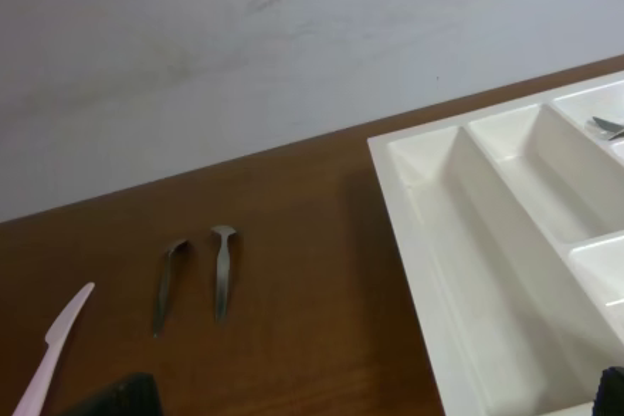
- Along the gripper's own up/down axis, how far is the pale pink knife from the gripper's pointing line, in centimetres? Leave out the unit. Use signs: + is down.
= +19.3
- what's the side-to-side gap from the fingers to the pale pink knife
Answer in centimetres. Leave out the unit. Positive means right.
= -25.8
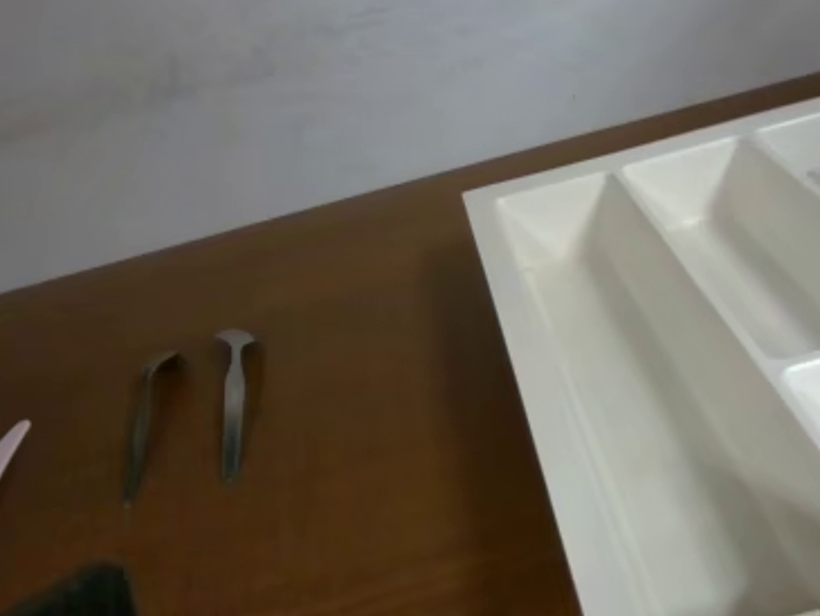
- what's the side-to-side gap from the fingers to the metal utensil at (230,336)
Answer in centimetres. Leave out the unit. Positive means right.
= -16.7
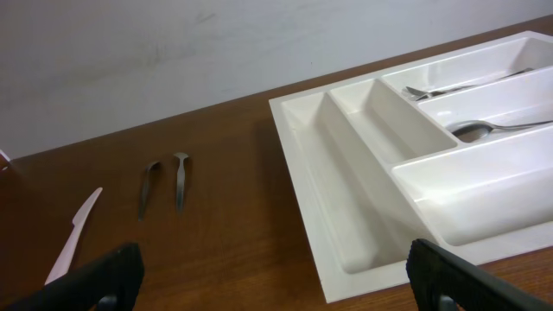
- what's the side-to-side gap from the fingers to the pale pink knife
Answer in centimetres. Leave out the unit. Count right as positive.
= -25.8
